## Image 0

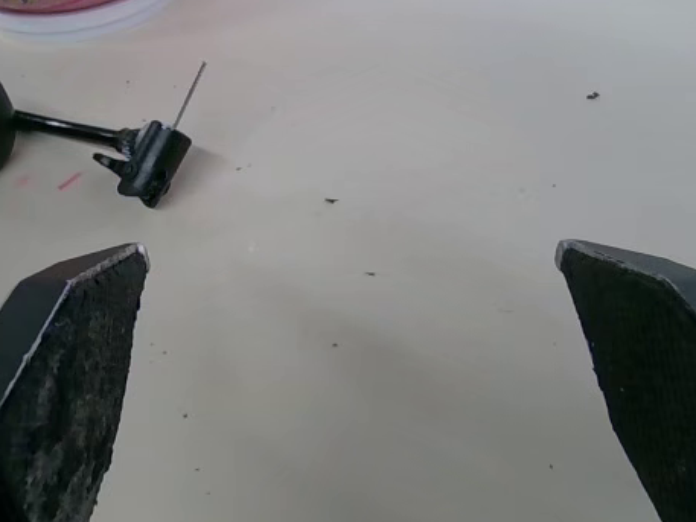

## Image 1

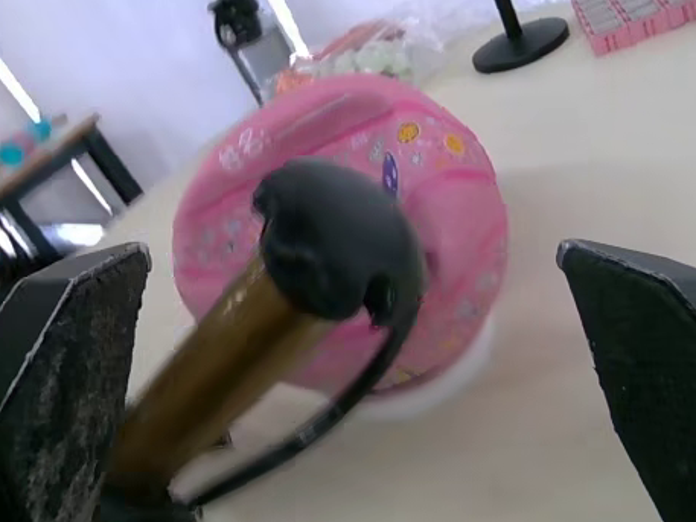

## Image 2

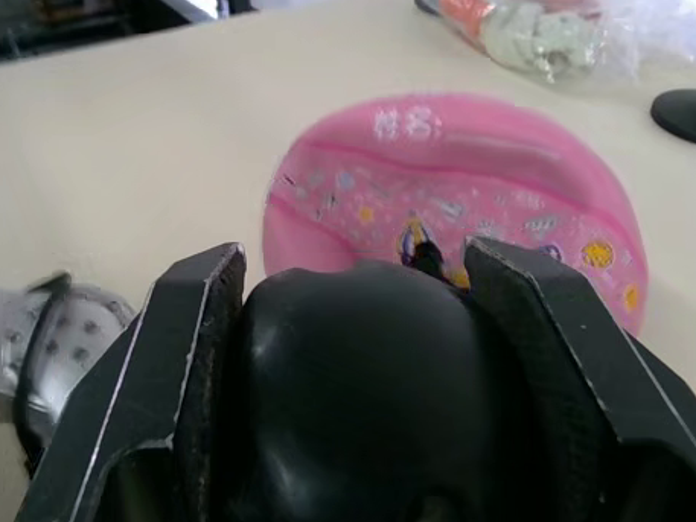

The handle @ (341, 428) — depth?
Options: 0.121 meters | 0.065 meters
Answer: 0.065 meters
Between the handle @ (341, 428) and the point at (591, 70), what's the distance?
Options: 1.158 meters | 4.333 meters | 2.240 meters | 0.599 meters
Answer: 0.599 meters
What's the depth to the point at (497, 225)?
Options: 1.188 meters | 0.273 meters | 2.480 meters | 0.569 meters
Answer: 0.273 meters
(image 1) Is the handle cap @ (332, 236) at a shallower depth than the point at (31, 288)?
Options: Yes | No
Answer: No
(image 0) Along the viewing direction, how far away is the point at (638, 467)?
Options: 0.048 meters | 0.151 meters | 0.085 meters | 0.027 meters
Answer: 0.085 meters
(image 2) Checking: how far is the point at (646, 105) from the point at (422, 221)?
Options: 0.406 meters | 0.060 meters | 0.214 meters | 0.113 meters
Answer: 0.406 meters
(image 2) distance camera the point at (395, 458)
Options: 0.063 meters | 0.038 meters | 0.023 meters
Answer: 0.063 meters
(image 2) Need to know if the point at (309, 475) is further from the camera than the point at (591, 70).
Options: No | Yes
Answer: No
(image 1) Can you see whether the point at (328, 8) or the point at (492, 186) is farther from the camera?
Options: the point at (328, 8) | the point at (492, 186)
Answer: the point at (328, 8)
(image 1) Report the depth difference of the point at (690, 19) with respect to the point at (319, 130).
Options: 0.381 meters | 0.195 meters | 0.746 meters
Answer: 0.195 meters
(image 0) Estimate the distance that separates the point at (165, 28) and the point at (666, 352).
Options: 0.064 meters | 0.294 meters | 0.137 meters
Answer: 0.294 meters
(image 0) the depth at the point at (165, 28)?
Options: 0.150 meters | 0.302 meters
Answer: 0.302 meters
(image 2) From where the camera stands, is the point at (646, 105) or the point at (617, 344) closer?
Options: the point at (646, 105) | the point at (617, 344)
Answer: the point at (617, 344)
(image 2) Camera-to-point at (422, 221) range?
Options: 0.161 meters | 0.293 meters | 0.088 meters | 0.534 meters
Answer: 0.293 meters
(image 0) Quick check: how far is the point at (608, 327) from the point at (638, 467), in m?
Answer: 0.019 meters.
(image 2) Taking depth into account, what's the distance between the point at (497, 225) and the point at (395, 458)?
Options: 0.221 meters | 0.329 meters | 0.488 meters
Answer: 0.221 meters
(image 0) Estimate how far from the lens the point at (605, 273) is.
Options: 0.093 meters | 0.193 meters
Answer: 0.093 meters
